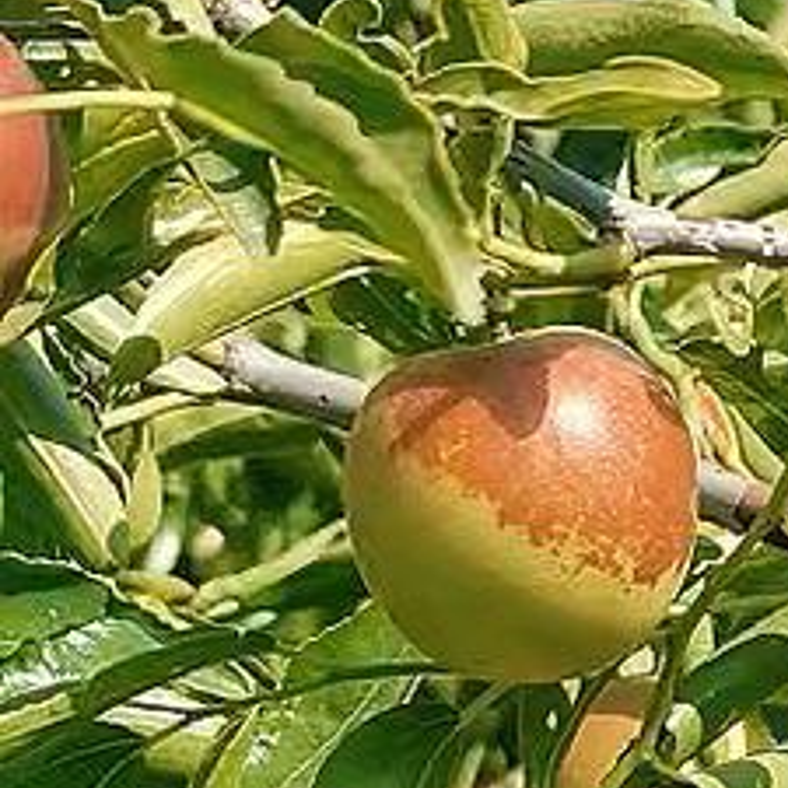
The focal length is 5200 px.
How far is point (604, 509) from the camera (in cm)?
53.5
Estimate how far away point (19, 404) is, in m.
0.598
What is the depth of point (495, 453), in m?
0.533
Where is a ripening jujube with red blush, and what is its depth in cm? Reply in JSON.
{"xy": [523, 502], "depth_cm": 52.6}
